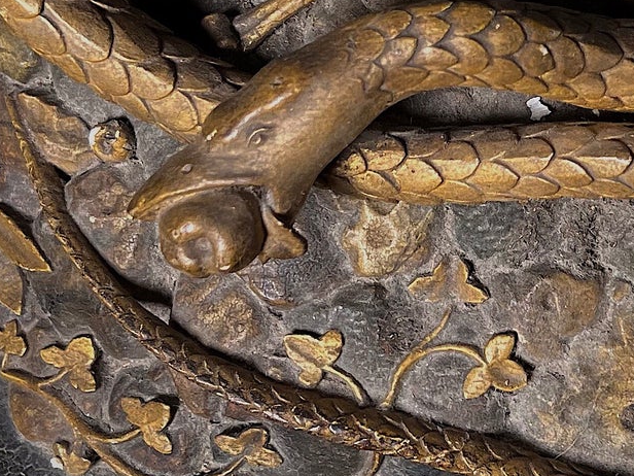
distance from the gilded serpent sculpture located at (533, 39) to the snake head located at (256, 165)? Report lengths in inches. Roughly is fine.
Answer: 4 in
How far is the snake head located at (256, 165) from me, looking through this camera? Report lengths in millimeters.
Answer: 859 mm
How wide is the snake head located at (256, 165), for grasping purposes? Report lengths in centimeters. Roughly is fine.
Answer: 5 cm
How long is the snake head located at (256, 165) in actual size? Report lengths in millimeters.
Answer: 86 mm
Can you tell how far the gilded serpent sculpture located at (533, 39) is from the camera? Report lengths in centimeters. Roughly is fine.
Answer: 88 cm
